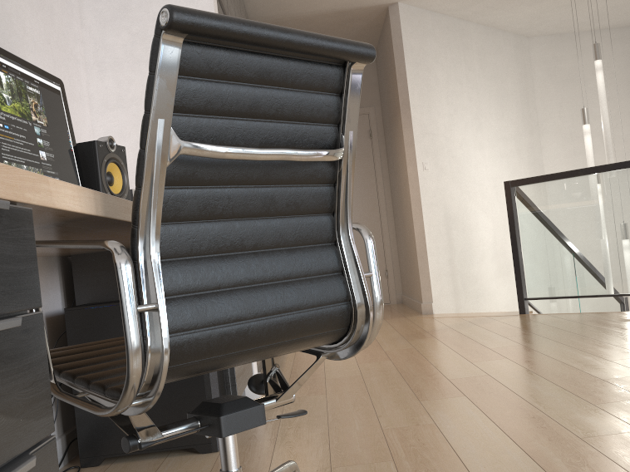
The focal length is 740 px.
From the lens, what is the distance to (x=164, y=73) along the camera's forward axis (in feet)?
3.61

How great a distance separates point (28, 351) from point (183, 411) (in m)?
1.64

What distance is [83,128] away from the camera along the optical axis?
3.19 meters

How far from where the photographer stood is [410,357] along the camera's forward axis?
13.1 ft

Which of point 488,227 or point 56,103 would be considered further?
point 488,227

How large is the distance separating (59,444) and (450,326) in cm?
327

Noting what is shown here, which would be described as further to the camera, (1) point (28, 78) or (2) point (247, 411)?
(1) point (28, 78)

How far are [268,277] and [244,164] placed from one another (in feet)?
0.67

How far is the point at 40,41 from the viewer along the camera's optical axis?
2770 millimetres

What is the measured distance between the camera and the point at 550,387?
9.25 ft

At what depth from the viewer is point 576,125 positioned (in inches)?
311

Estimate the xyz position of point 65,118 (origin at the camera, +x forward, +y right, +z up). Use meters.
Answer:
(2.43, -0.82, 0.39)

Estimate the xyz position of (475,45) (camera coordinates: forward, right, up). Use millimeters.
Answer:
(7160, 1569, 1861)

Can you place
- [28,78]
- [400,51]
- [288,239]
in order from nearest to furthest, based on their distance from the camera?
[288,239] < [28,78] < [400,51]

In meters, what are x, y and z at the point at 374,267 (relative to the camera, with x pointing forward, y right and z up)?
(1.48, 0.12, -0.06)

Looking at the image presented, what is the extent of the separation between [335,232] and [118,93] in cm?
217

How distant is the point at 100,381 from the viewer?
1.22 metres

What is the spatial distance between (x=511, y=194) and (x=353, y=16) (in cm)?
229

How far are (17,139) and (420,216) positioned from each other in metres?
4.59

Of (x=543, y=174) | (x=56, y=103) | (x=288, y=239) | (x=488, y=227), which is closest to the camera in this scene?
(x=288, y=239)

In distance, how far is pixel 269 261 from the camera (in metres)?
1.33

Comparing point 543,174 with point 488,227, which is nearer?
point 488,227

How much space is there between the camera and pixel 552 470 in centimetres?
184
